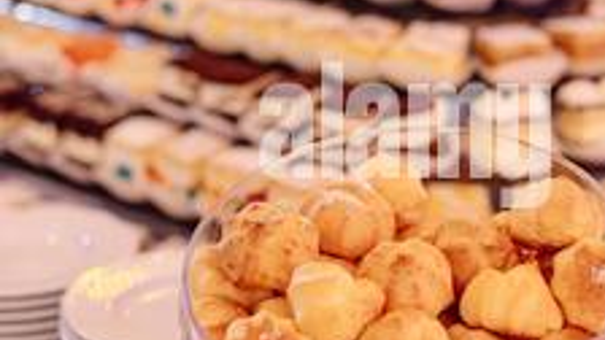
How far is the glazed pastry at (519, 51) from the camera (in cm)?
214.9
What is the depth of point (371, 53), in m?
2.203
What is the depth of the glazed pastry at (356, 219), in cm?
147.3
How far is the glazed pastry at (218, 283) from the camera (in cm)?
145.4
